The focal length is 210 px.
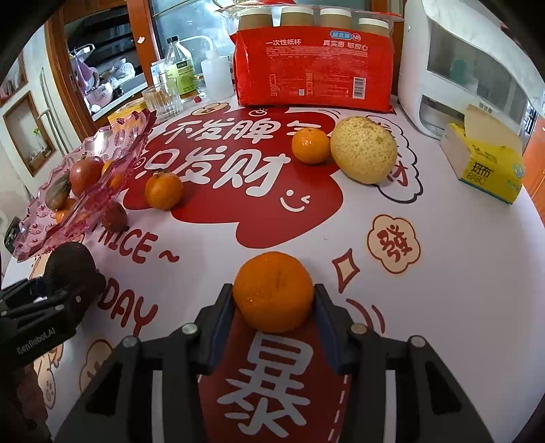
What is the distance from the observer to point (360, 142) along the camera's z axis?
0.153 metres

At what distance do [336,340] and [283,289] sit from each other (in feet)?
0.121

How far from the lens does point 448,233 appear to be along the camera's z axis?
0.146m

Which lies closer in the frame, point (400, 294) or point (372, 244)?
point (400, 294)

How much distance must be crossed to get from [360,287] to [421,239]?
0.076 metres

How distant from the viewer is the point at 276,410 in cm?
9.0

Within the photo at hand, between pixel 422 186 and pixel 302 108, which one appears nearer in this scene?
pixel 422 186

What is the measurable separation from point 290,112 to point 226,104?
0.157 metres

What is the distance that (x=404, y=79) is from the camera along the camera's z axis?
240mm

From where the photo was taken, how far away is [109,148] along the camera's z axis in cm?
24.9

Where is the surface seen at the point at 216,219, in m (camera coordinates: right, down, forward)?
(-0.050, -0.013, 0.177)

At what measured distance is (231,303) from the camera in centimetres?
10.7

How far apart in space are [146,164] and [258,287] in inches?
10.56

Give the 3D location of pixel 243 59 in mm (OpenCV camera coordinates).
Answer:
(-49, -293, 254)

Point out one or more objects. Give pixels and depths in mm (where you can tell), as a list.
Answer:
- glass (161, 101)
- orange (272, 291): 99 mm
- white appliance (467, 68)
- yellow melon (363, 154): 155 mm
- yellow tissue box (487, 163)

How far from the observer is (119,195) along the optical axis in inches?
8.65

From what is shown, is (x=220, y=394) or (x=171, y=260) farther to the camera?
(x=171, y=260)

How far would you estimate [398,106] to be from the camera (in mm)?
330
